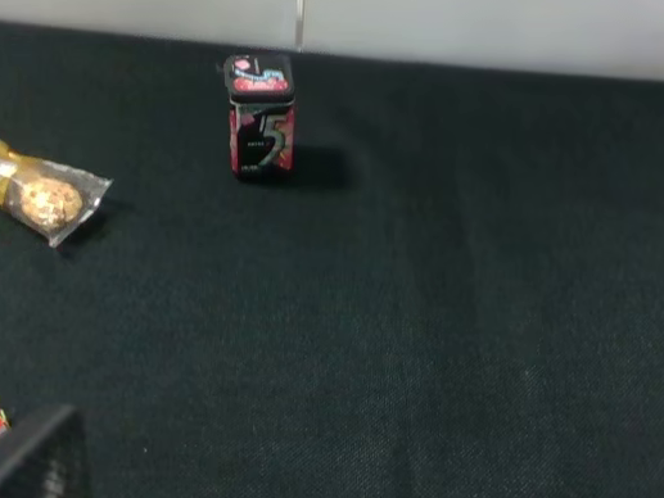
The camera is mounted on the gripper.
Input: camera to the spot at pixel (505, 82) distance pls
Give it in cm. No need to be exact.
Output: 66
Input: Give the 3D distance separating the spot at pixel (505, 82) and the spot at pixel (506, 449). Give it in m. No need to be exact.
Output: 0.34
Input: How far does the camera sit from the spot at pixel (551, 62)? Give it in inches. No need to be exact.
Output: 27
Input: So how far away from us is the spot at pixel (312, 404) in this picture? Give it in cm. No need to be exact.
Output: 45
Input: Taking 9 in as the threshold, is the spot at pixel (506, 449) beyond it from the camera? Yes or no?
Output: Yes.
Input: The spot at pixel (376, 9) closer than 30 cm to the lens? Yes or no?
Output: No.
